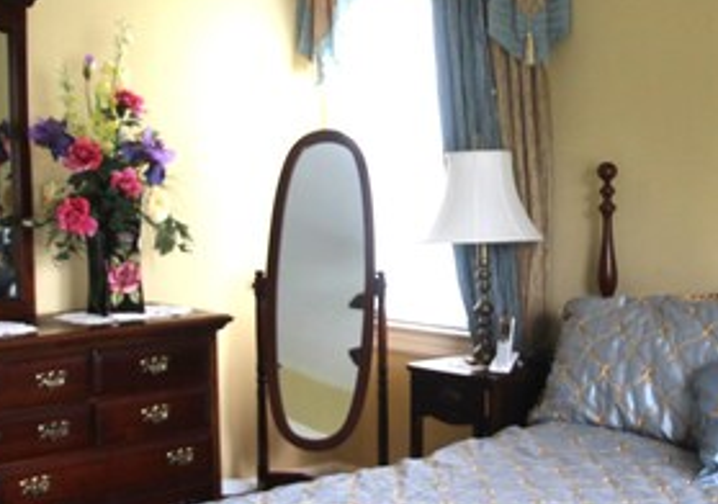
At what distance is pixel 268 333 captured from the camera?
15.3ft

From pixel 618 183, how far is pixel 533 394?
741 mm

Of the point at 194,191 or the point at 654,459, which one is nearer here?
the point at 654,459

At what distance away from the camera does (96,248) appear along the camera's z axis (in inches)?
172

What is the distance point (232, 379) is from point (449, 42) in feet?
5.24

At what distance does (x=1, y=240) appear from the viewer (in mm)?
4291

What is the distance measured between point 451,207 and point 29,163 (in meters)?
1.45

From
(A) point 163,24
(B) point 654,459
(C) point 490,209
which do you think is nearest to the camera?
(B) point 654,459

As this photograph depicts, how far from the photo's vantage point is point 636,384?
341cm

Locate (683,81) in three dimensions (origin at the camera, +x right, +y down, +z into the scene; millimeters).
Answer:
(1014, -535, 3868)

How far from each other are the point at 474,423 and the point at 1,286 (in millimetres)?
1640

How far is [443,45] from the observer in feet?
14.7

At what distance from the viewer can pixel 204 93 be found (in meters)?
4.84

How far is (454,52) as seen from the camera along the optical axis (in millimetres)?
4439

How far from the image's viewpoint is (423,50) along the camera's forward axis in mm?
4821

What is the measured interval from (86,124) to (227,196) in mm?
688

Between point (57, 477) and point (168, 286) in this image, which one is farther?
point (168, 286)

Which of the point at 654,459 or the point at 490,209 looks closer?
the point at 654,459

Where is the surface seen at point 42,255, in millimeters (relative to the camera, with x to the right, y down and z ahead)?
(-1085, 11, 4446)

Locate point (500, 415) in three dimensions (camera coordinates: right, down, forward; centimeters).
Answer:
(44, 50, 387)

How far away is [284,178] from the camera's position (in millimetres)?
4890

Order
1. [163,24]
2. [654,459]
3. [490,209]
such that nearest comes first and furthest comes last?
[654,459]
[490,209]
[163,24]

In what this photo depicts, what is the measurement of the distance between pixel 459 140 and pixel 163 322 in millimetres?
1204
